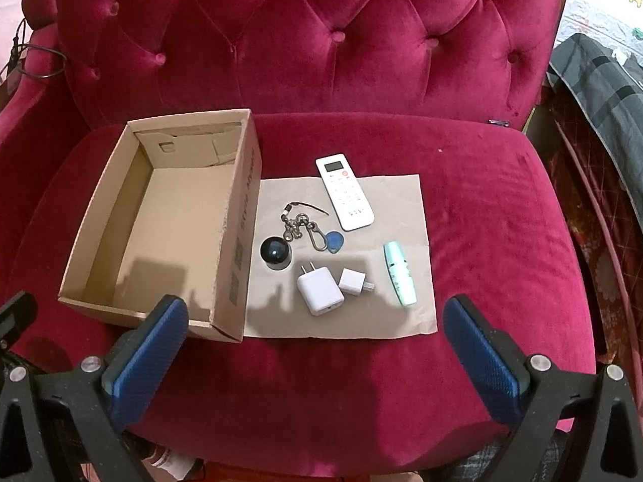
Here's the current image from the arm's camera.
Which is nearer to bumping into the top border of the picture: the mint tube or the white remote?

the white remote

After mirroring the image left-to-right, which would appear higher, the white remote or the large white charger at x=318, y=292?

the white remote

